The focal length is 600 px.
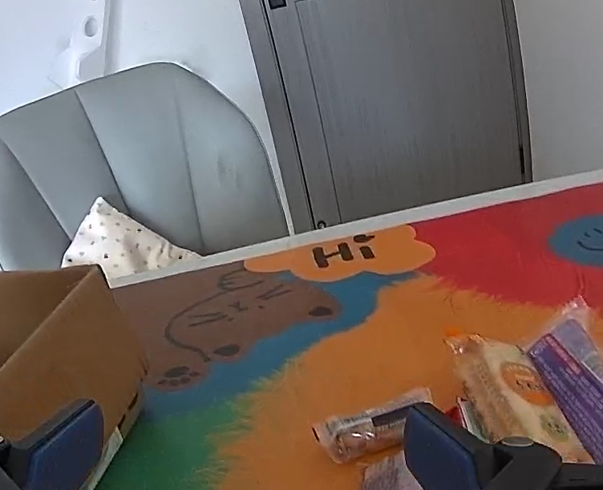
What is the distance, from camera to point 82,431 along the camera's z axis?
0.382ft

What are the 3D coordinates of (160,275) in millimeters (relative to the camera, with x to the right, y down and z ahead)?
(-129, 28, 540)

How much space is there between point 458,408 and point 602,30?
1.320 m

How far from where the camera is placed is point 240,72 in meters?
1.808

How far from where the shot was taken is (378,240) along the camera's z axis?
51.3 cm

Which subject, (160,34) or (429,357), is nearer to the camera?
(429,357)

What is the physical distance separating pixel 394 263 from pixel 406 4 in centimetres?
152.4

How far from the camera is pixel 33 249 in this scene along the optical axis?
2.603 feet

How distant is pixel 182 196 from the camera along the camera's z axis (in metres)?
0.956

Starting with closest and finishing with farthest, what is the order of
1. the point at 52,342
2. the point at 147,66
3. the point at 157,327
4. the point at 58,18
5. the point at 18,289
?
the point at 52,342, the point at 18,289, the point at 157,327, the point at 147,66, the point at 58,18

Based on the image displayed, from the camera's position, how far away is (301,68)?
5.964 ft

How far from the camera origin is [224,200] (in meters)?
0.950

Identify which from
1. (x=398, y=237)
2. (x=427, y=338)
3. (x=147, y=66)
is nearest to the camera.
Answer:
(x=427, y=338)

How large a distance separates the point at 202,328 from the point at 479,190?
5.743 ft

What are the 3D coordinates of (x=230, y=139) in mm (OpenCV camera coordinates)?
(-110, -167, 928)

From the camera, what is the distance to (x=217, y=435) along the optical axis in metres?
0.324

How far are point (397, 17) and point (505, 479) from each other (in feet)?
6.137

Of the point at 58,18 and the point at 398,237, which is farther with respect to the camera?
the point at 58,18

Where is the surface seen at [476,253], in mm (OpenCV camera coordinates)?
(137, 6, 456)

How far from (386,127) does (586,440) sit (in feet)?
5.754

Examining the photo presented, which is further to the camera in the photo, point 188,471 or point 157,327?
point 157,327

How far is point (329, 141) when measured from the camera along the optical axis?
1.921 m

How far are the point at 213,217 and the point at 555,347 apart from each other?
73.7 centimetres
